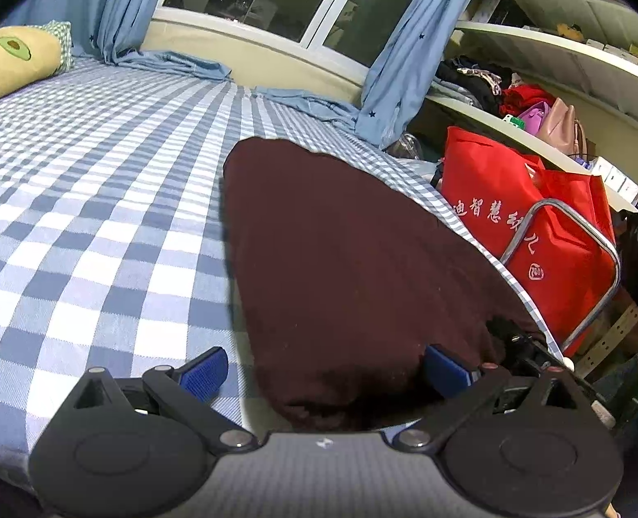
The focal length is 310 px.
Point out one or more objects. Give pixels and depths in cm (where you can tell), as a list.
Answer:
- blue-and-white checked bed (97, 222): 21.2 cm
- dark maroon garment (343, 259)
- avocado-print pillow (23, 58)

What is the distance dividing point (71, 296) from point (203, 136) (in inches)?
16.73

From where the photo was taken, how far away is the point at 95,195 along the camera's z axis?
0.784 feet

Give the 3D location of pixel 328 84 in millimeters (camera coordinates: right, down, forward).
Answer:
(44, -894, 1366)

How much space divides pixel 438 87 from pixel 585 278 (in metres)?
1.173

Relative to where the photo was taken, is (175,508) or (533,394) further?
(533,394)

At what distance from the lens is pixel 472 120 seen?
3.524ft

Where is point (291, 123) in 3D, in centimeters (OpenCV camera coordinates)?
(-8.9, -42.7, 88.7)

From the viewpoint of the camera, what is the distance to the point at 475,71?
1044mm

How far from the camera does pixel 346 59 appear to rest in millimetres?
1344

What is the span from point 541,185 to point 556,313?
0.328 m

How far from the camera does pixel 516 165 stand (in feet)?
2.015

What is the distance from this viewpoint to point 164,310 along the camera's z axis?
182 mm

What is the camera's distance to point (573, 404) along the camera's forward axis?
0.195 feet

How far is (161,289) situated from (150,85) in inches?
33.18

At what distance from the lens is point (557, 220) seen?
50.6 centimetres

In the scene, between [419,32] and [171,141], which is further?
[419,32]

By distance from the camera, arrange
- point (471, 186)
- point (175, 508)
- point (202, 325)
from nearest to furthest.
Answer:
point (175, 508) < point (202, 325) < point (471, 186)
